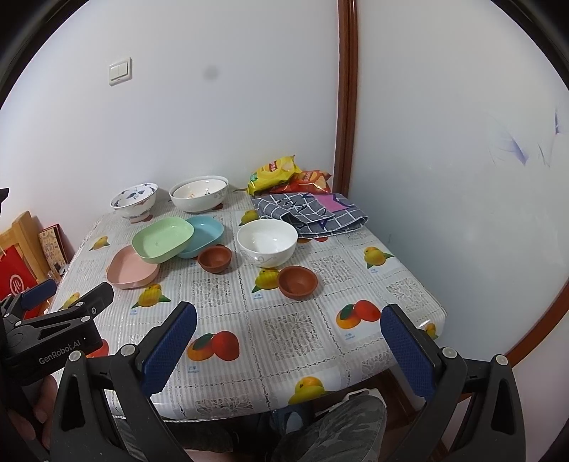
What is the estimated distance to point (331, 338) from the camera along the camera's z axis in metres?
0.319

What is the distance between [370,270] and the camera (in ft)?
1.454

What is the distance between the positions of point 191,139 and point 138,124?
21.0 centimetres

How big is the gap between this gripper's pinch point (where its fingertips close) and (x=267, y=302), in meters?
0.256

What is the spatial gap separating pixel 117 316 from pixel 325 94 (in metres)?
0.913

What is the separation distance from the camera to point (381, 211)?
69.6 cm

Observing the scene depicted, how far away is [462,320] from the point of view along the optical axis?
1.324 ft

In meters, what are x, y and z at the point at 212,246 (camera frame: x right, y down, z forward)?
(-0.171, 0.009, 0.468)

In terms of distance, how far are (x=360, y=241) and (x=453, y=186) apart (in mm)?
280

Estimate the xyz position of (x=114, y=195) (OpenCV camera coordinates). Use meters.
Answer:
(-0.667, -0.179, 0.626)

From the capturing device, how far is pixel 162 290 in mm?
378

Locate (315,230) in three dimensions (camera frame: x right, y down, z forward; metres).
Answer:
(0.066, -0.029, 0.532)

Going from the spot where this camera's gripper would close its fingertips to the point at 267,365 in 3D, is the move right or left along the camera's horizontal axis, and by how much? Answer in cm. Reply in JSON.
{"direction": "left", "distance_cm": 3.1}

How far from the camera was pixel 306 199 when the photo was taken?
2.010 ft

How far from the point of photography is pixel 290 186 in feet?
2.285

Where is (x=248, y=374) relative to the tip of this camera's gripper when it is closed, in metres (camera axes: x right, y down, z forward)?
(-0.058, 0.150, 0.136)

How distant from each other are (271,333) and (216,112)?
2.246ft

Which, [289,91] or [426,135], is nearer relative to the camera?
[426,135]

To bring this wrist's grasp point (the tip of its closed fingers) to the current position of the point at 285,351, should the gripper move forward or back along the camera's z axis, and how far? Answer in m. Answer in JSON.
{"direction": "forward", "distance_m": 0.171}

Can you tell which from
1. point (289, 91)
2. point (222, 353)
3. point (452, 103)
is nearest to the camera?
point (222, 353)

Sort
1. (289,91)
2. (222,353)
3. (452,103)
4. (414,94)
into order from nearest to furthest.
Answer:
(222,353)
(452,103)
(414,94)
(289,91)

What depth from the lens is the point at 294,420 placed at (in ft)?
1.907

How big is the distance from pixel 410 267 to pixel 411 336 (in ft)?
1.986

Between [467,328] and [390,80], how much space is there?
72.6 cm

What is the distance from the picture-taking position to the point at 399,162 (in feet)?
1.831

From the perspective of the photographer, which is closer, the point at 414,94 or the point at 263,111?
the point at 414,94
